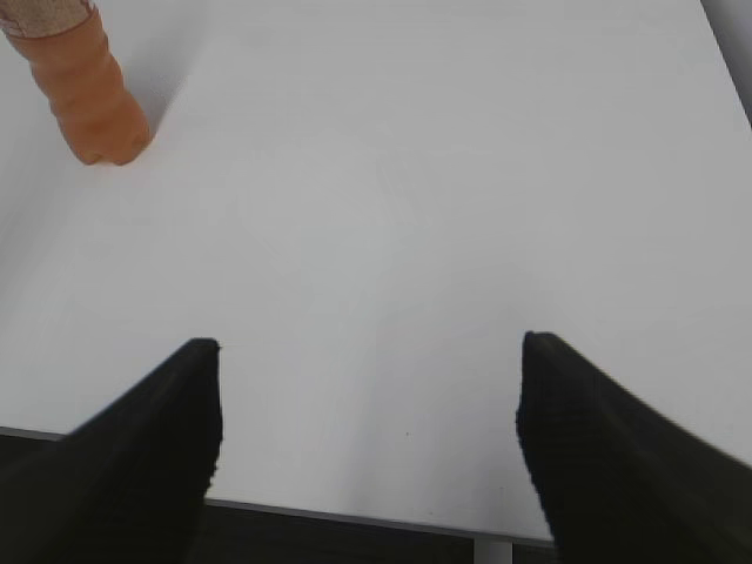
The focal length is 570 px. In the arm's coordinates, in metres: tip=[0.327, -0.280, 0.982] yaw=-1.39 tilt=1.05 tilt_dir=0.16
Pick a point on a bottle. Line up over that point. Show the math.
Bottle: pixel (59, 34)
Going straight down, the gripper lands at: (355, 556)
Error right in the picture ≈ -0.192 m
Error up in the picture ≈ 0.290 m
Picture right, in the arm's axes = (cos(yaw), sin(yaw)) = (cos(-1.39), sin(-1.39)) = (0.180, -0.984)
Picture up, in the arm's axes = (-sin(yaw), cos(yaw)) = (0.984, 0.180)
Move = error right × picture right + error up × picture up = -0.192 × (0.180, -0.984) + 0.290 × (0.984, 0.180) = (0.251, 0.241) m
Goal = tip + move = (0.327, -0.280) + (0.251, 0.241) = (0.578, -0.039) m
Distance to move = √(0.251² + 0.241²) = 0.348 m
Lined up before the move (within 0.02 m)? 0.348 ≥ 0.02, so no
